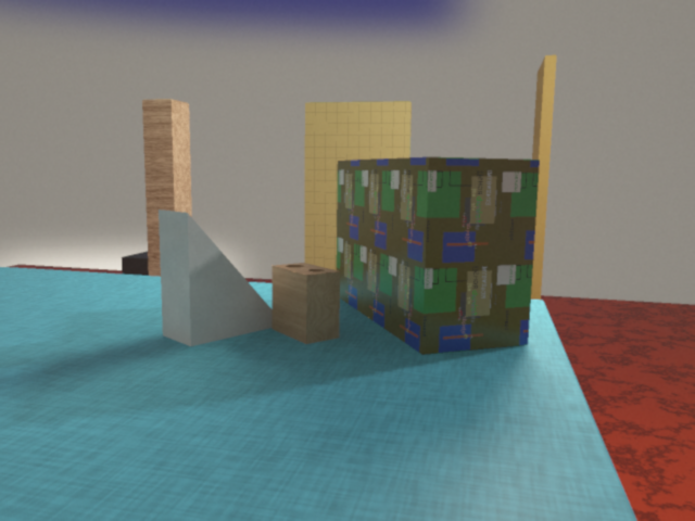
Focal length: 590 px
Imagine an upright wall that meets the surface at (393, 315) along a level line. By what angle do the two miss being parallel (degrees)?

About 0 degrees

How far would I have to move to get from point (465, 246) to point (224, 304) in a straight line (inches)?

About 8.7 inches

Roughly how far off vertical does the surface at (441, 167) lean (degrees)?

About 0 degrees

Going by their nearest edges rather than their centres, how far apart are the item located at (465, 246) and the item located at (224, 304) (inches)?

About 3.5 inches

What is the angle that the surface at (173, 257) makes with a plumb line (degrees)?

About 0 degrees

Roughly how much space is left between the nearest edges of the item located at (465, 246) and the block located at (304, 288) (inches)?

About 2.0 inches

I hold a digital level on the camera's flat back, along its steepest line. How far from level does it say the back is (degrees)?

About 81 degrees

